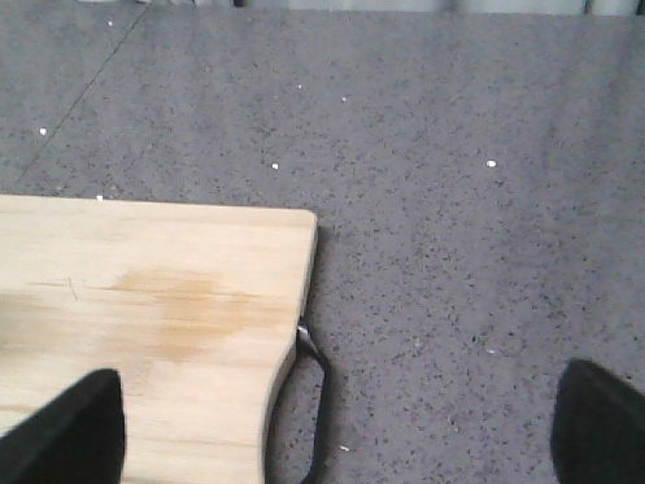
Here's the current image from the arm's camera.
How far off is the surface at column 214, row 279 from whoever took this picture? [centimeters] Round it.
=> The surface at column 214, row 279 sits about 35cm away.
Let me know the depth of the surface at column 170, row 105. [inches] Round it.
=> 20in or so.
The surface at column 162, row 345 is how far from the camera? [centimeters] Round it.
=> I'd estimate 32cm.
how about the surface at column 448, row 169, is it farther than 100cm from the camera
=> No.
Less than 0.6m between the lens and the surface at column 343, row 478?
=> Yes.
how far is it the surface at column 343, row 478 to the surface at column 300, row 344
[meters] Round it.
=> They're about 0.07m apart.
